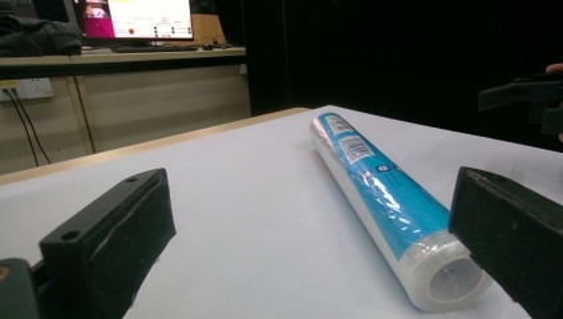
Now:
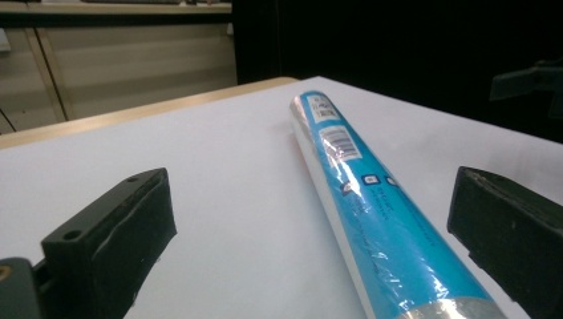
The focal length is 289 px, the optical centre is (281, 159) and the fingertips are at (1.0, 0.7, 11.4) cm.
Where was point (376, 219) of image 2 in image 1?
[389, 192]
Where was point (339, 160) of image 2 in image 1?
[356, 158]
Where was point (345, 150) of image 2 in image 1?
[361, 151]
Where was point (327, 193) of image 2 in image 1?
[348, 183]
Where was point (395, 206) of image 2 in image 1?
[402, 183]
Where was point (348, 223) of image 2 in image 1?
[368, 198]
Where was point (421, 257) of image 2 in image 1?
[427, 214]
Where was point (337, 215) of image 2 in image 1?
[359, 196]
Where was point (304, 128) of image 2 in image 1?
[324, 140]
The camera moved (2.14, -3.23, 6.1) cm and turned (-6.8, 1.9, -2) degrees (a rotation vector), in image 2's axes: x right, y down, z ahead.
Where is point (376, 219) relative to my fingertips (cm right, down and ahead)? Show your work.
Match in image 1: (389, 192)
Lens distortion: small
Corrected for the turn = (389, 192) rotated by (6.8, -1.9, 2) degrees = (377, 161)
Disparity in y = 161 − 219 = -58 px
Pixels from centre = 161 − 159 = 2 px
Depth = (focal length × move down − pixels from centre × move ahead) / disparity = (289 × (-3.23) − 2 × 6.1) / (-58) = (-933.47 − 12.2) / (-58) = -945.67 / (-58) = 16.3 cm
Right of the camera = (x − centre x) × depth / focal length = (376 − 281) × 16.3 / 289 = 5.4 cm
Down from the camera = (y − centre y) × depth / focal length = (219 − 159) × 16.3 / 289 = 3.4 cm
Offset = (right, down, depth) − fingertips = (5.4, 3.4, 16.3) − (1.0, 0.7, 11.4) = (4.4, 2.7, 4.9) cm
Between the fingers? no
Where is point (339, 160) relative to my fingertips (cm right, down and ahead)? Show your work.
Match in image 1: (356, 158)
Lens distortion: small
Corrected for the turn = (356, 158) rotated by (6.8, -1.9, 2) degrees = (347, 126)
Disparity in y = 126 − 160 = -34 px
Pixels from centre = 126 − 159 = -33 px
Depth = (focal length × move down − pixels from centre × move ahead) / disparity = (289 × (-3.23) − (-33) × 6.1) / (-34) = (-933.47 − (-201.3)) / (-34) = -732.17 / (-34) = 21.5 cm
Right of the camera = (x − centre x) × depth / focal length = (339 − 281) × 21.5 / 289 = 4.3 cm
Down from the camera = (y − centre y) × depth / focal length = (160 − 159) × 21.5 / 289 = 0.1 cm
Offset = (right, down, depth) − fingertips = (4.3, 0.1, 21.5) − (1.0, 0.7, 11.4) = (3.3, -0.6, 10.1) cm
Between the fingers? no
